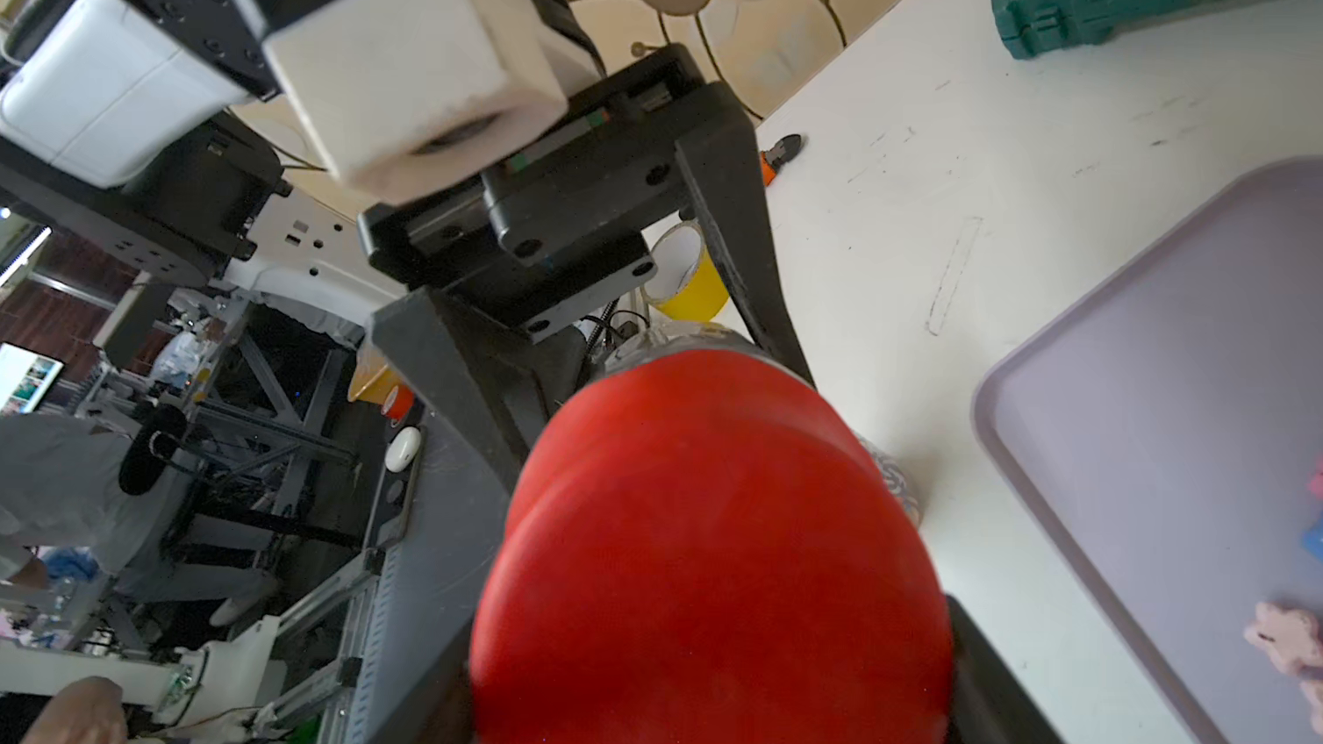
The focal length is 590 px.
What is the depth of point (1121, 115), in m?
0.380
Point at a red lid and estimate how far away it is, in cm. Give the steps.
Location: (722, 641)
Edge pixels: (483, 596), (941, 596)
Size in the image = 941 - 483 = 458 px
True size: about 6.4 cm
Distance from the camera = focal length * true size / size in the image = 590 * 6.4 / 458 = 8.2 cm
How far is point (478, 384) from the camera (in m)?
0.145
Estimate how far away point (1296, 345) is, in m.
0.271
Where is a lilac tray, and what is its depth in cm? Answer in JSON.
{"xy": [1319, 312], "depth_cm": 27.1}
